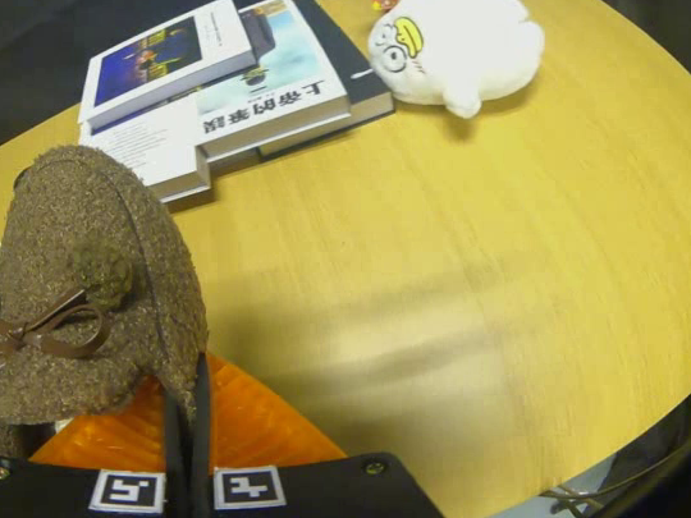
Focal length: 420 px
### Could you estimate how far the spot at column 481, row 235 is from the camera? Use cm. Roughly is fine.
38 cm.

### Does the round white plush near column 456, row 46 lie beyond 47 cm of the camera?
No.

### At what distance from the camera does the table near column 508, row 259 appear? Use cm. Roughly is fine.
36 cm.

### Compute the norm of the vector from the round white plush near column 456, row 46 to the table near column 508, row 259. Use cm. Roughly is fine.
23 cm.

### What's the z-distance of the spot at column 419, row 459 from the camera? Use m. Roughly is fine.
0.32 m.

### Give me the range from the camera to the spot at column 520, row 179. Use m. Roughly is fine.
0.39 m.

